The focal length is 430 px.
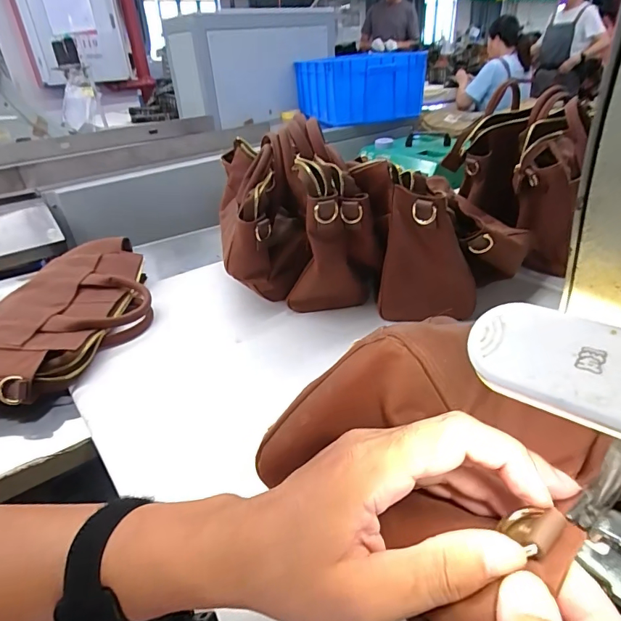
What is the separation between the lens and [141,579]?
20.7 cm

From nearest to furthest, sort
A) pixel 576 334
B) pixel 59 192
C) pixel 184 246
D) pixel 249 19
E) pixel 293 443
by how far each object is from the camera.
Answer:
pixel 576 334 < pixel 293 443 < pixel 184 246 < pixel 59 192 < pixel 249 19

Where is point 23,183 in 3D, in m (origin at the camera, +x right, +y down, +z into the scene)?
(-0.670, -0.297, 0.993)

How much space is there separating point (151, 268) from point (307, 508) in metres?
0.763

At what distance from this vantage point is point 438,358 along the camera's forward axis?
238 mm

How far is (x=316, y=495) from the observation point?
18.4 centimetres

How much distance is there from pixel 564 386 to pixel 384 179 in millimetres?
445

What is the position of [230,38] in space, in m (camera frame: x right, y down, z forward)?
(-0.294, -0.999, 1.561)

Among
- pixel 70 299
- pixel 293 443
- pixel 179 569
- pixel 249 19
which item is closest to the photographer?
pixel 179 569

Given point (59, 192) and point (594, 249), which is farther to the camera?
point (59, 192)

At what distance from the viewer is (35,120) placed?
1.694 metres

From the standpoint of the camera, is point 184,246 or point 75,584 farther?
point 184,246

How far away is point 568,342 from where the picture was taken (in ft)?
0.344

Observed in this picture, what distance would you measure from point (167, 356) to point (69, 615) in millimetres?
337

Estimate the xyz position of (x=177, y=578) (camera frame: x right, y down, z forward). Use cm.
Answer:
(-6.3, 12.7, 20.2)

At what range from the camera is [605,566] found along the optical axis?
167mm

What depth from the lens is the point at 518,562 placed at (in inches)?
6.50

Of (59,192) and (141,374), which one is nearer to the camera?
(141,374)

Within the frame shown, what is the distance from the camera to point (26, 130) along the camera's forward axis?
168.8cm

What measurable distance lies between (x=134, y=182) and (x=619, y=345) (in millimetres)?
1170

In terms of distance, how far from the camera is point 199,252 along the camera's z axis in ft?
2.885

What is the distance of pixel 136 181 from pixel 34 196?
0.232m

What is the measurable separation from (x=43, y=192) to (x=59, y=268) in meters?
0.486
